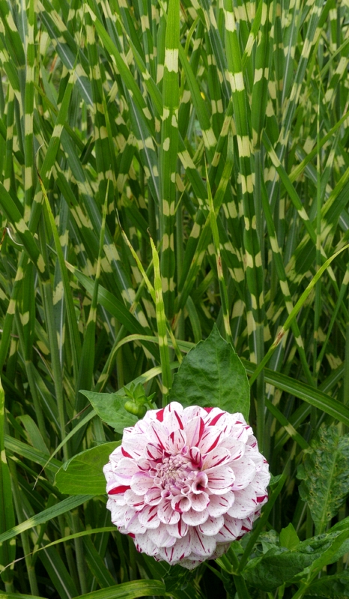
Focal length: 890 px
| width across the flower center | 2.4 centimetres. |
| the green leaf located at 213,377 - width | 4.9 centimetres. |
